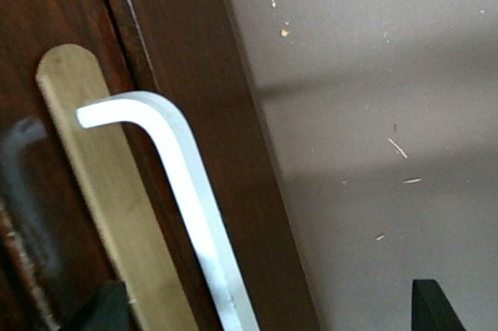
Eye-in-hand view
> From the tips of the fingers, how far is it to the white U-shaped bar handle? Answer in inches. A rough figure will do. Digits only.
3
